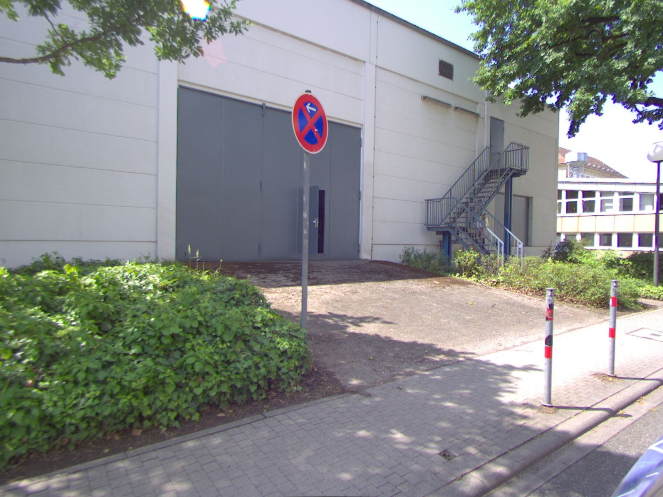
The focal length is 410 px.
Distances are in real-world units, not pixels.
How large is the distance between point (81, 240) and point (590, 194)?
40.2 metres

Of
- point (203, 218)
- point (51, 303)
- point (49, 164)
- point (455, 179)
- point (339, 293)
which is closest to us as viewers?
point (51, 303)

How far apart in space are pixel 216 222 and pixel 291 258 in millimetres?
2434

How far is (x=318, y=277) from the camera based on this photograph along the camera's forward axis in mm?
8991

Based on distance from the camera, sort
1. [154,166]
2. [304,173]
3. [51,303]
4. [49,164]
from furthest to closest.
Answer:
[304,173] > [154,166] > [49,164] > [51,303]

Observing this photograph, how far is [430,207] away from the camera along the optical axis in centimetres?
1514

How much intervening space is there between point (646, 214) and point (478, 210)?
21745 millimetres

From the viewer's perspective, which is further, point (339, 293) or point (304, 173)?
point (304, 173)

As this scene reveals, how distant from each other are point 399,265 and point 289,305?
5.74 metres

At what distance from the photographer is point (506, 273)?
10097 millimetres

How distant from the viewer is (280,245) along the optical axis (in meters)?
11.7

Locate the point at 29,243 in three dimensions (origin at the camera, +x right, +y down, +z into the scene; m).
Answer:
(-6.07, -0.10, 8.29)

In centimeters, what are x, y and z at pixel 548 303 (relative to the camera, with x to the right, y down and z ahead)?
(436, 107, 826)

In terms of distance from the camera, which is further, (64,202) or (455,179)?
(455,179)

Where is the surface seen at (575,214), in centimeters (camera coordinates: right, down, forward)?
(1900, -258, 3198)

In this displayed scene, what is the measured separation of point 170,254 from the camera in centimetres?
978

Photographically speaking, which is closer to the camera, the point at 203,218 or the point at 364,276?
the point at 364,276

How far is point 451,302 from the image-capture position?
7671 mm

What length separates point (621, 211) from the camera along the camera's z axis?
29.6m

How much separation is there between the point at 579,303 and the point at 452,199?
8254mm

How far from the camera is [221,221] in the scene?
1063 centimetres

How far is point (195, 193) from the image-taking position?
33.5 feet

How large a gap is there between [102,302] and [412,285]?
6.46 meters
